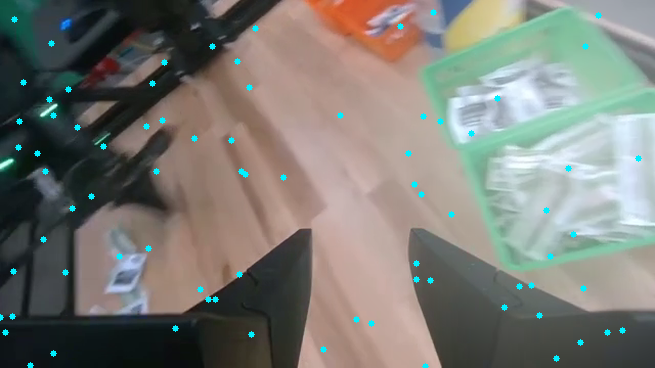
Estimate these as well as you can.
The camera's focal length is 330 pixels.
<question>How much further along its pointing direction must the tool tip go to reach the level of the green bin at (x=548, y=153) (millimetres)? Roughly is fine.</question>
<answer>around 165 mm</answer>
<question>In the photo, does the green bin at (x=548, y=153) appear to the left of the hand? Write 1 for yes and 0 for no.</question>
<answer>0</answer>
